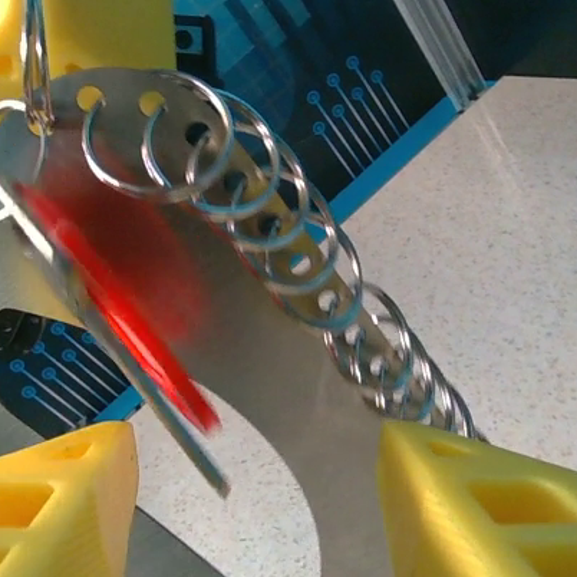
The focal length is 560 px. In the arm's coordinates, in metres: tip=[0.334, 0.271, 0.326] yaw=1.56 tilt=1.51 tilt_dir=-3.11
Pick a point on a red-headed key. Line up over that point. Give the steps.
Red-headed key: pixel (124, 307)
Going straight down, the gripper lands at: (255, 449)
Error right in the picture ≈ -0.001 m
Error up in the picture ≈ 0.004 m
Picture right, in the arm's axes = (cos(yaw), sin(yaw)) = (cos(1.56), sin(1.56)) = (0.011, 1.000)
Picture up, in the arm's axes = (-sin(yaw), cos(yaw)) = (-1.000, 0.011)
Move = error right · picture right + error up · picture up = -0.001 · (0.011, 1.000) + 0.004 · (-1.000, 0.011) = (-0.004, -0.001) m
Goal = tip + move = (0.334, 0.271) + (-0.004, -0.001) = (0.330, 0.270) m
Distance to move = √((-0.004)² + (-0.001)²) = 0.004 m
Lined up to begin with (within 0.02 m)? 0.004 < 0.02, so yes
